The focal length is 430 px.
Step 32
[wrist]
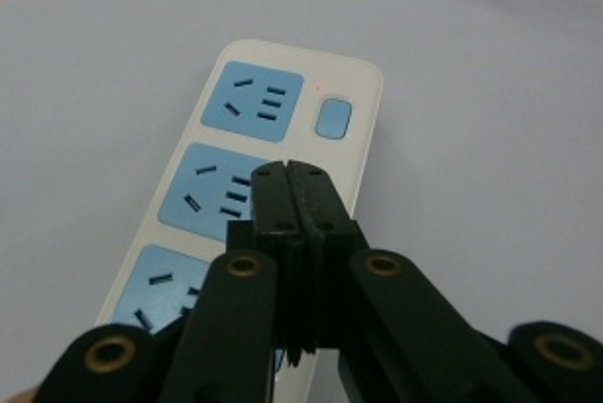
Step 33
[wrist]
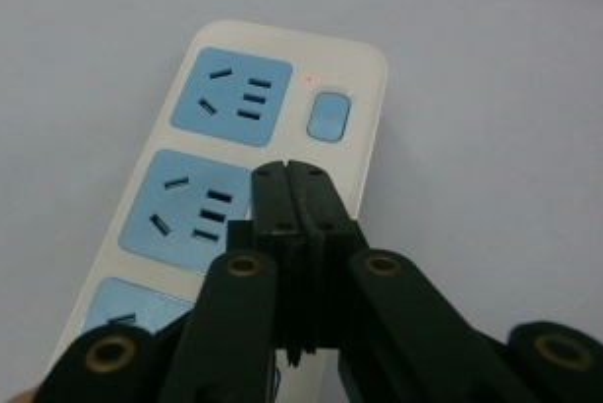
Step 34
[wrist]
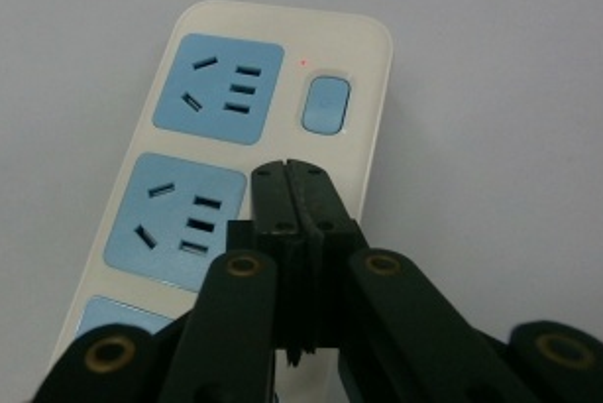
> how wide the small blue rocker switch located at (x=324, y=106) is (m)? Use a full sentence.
The true width of the small blue rocker switch located at (x=324, y=106) is 0.011 meters.
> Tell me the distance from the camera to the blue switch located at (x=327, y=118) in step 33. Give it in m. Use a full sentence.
Seen from the camera, the blue switch located at (x=327, y=118) in step 33 lies at a depth of 0.136 meters.
